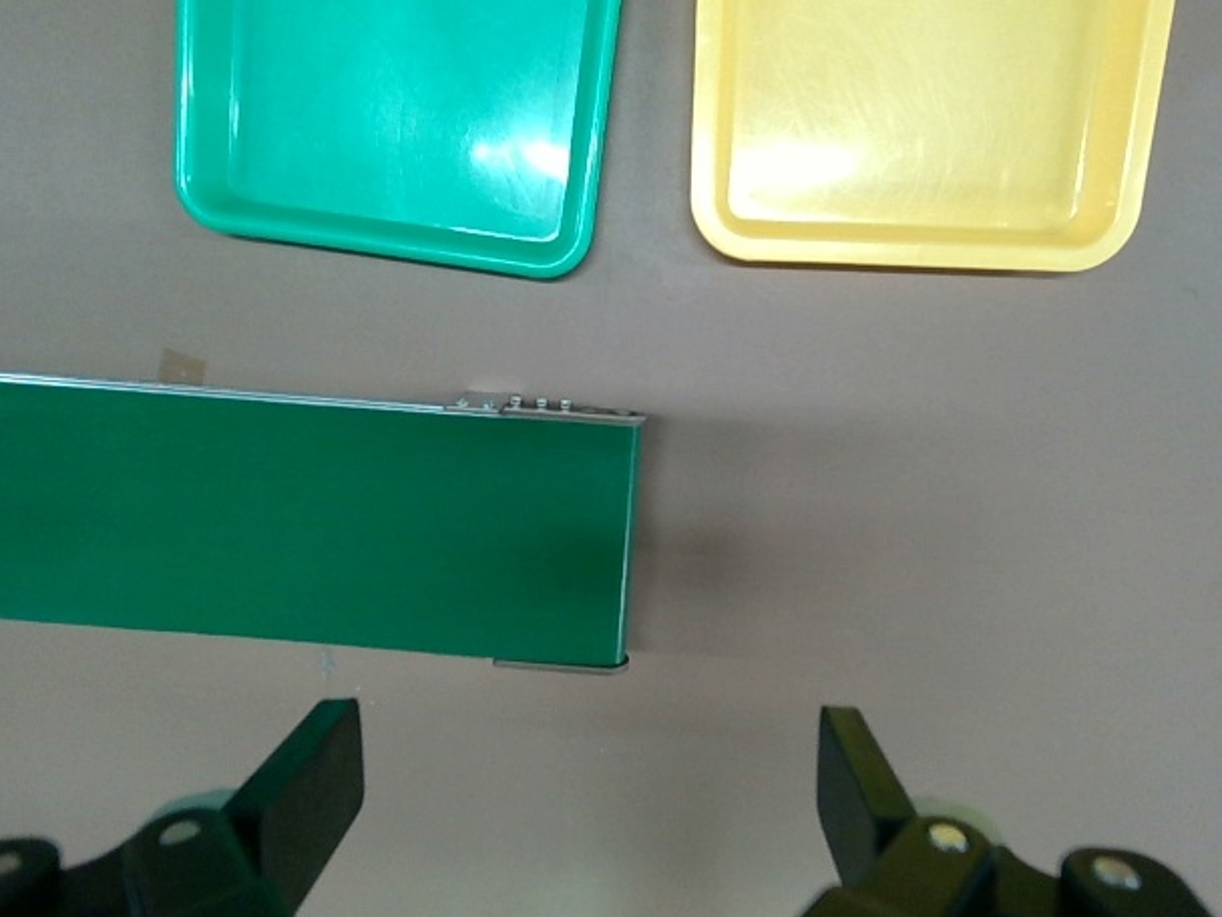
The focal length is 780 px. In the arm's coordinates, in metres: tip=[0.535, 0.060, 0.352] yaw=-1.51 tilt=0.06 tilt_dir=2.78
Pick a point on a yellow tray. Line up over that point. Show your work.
Yellow tray: at (905, 111)
Where the gripper would land: (637, 456)
Error right in the image ~ 0.164 m
Error up in the image ~ 0.200 m
Image right, in the arm's axes = (cos(yaw), sin(yaw)) = (cos(-1.51), sin(-1.51)) = (0.061, -0.998)
Image up, in the arm's axes = (-sin(yaw), cos(yaw)) = (0.998, 0.061)
Move = error right * image right + error up * image up = 0.164 * (0.061, -0.998) + 0.200 * (0.998, 0.061) = (0.210, -0.151) m
New position = tip + move = (0.535, 0.060) + (0.210, -0.151) = (0.745, -0.091) m
Length of the move = sqrt(0.210**2 + (-0.151)**2) = 0.259 m
Lined up before moving (within 0.02 m)? 0.259 >= 0.02, so no
